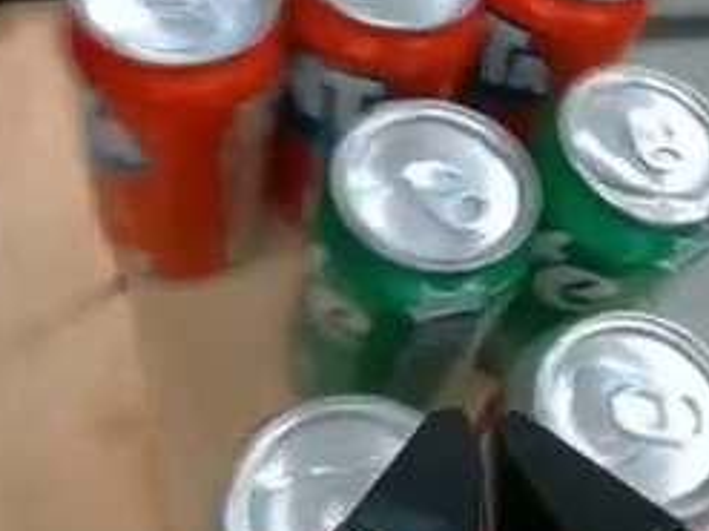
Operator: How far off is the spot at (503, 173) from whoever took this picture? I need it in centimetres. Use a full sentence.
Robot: Measured from the camera, the spot at (503, 173) is 25 centimetres away.
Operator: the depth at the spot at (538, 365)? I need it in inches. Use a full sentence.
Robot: The camera is separated from the spot at (538, 365) by 9 inches.
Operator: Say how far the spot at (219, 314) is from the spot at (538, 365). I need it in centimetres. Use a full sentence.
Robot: In the real scene, the spot at (219, 314) and the spot at (538, 365) are separated by 31 centimetres, point to point.
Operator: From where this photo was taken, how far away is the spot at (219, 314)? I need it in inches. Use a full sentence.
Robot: Measured from the camera, the spot at (219, 314) is 20 inches away.
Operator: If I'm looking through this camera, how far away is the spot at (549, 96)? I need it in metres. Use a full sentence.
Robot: The range from the camera to the spot at (549, 96) is 0.32 metres.
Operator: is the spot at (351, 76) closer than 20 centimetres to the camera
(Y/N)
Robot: N
